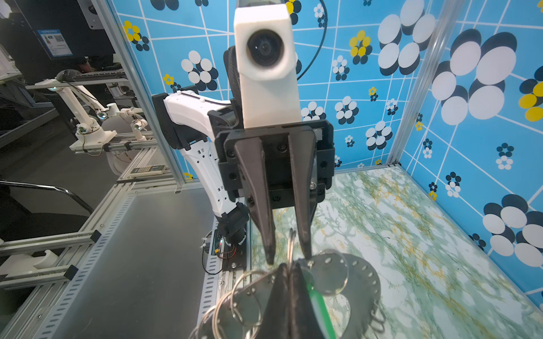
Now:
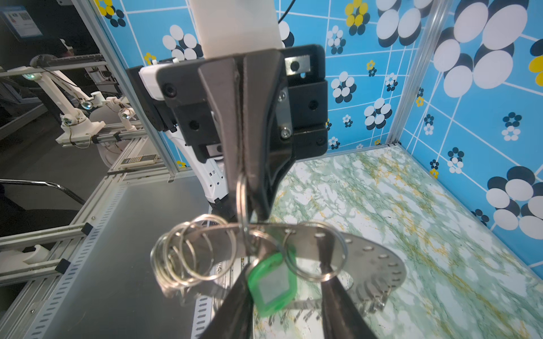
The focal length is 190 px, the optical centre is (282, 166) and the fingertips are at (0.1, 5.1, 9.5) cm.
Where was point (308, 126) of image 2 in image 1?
[322, 178]
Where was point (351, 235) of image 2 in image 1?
[353, 256]
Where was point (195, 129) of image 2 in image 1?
[233, 178]
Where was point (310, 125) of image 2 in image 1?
[323, 178]
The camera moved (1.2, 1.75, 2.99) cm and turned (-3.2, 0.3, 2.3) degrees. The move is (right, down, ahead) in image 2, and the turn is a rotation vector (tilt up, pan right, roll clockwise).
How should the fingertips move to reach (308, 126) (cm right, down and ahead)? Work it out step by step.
In image 1: (322, 178)
Lens distortion: small, but non-square pixels can throw off triangulation
Depth ~ 13.4 cm
Right of the camera ~ 1.9 cm
Down from the camera ~ -2.6 cm
Offset = (right, down, depth) - fingertips = (1.9, -2.6, 13.4) - (0.1, 5.1, 9.5) = (1.8, -7.7, 3.9) cm
Is that point where the fingertips would close? no
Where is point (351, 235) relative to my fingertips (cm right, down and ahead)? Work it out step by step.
In image 1: (353, 256)
Lens distortion: small, but non-square pixels can throw off triangulation
Depth ~ 8.8 cm
Right of the camera ~ 3.2 cm
Down from the camera ~ 3.0 cm
Offset = (right, down, depth) - fingertips = (3.2, 3.0, 8.8) - (0.1, 5.1, 9.5) = (3.1, -2.1, -0.7) cm
Is that point where the fingertips would close? no
